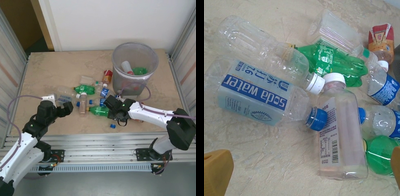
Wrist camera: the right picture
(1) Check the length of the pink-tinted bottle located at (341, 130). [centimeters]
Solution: 13.2 centimeters
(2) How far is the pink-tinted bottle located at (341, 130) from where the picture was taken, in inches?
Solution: 8.2 inches
